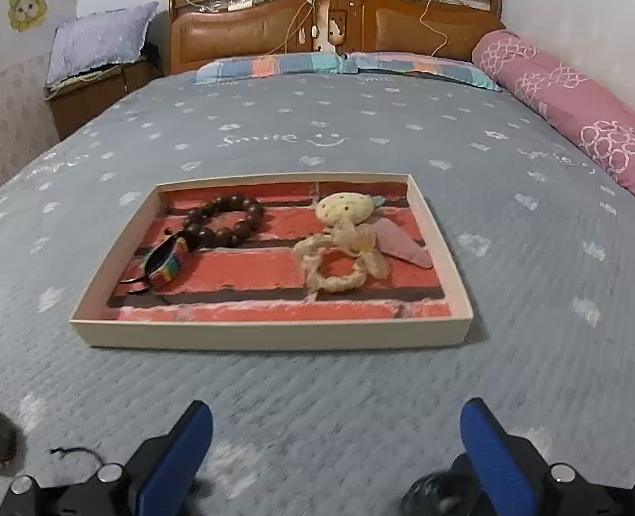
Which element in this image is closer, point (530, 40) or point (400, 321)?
point (400, 321)

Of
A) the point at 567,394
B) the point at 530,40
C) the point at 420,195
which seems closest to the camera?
the point at 567,394

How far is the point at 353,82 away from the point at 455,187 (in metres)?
0.836

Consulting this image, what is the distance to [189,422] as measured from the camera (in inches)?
3.53

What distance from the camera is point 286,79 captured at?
116.9 centimetres

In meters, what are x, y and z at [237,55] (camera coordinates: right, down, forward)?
(-0.416, -1.049, 1.546)

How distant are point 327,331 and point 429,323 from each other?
0.240ft

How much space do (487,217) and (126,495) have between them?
43.8cm

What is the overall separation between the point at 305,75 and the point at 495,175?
0.989 meters

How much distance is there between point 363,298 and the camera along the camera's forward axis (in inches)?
11.76

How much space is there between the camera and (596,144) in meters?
0.626

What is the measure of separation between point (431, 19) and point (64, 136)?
211.1 centimetres

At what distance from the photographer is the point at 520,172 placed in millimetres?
519

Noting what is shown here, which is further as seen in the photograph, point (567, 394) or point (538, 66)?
point (538, 66)

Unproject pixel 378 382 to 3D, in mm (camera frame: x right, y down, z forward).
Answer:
(43, 88, 235)

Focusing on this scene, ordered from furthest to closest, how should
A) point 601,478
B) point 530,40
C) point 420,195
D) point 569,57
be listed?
point 530,40, point 569,57, point 420,195, point 601,478

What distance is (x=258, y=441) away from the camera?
202mm

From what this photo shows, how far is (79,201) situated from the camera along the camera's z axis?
0.499 metres

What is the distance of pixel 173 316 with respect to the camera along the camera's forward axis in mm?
286

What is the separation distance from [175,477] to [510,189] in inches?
21.09

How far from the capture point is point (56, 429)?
0.196m

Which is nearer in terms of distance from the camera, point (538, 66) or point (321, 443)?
point (321, 443)

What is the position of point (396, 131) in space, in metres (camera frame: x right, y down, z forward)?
(0.157, -0.263, 0.669)
